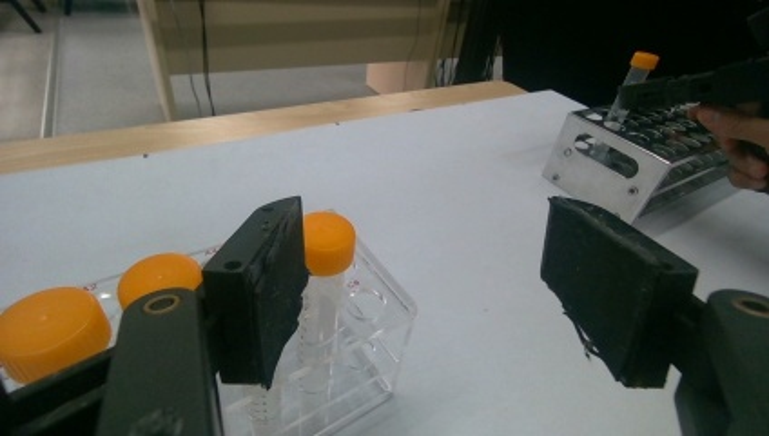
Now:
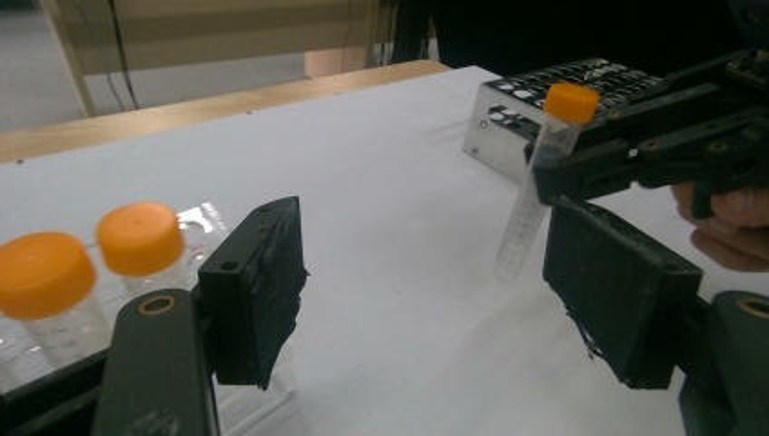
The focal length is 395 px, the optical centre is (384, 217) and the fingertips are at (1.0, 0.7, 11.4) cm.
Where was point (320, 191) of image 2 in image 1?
[407, 207]
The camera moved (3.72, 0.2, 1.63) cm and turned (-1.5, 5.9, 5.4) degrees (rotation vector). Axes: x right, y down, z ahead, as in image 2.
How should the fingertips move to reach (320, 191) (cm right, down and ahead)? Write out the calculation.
Match in image 1: (407, 207)
Lens distortion: small
Corrected for the turn = (407, 207) rotated by (1.5, -5.9, -5.4) degrees = (365, 196)
Shift in x = 365 - 320 = 45 px
Pixels from centre = 365 - 384 = -19 px
Depth = (focal length * move right - pixels from centre * move ahead) / shift = (395 * 3.72 - (-19) * 1.63) / 45 = (1469.4 - (-30.97)) / 45 = 1500.37 / 45 = 33.3 cm
Right of the camera = (x - centre x) * depth / focal length = (320 - 384) * 33.3 / 395 = -5.4 cm
Down from the camera = (y - centre y) * depth / focal length = (191 - 217) * 33.3 / 395 = -2.2 cm
Offset = (right, down, depth) - fingertips = (-5.4, -2.2, 33.3) - (1.0, 0.7, 11.4) = (-6.4, -2.9, 21.9) cm
Would the fingertips close on that exact spot? no
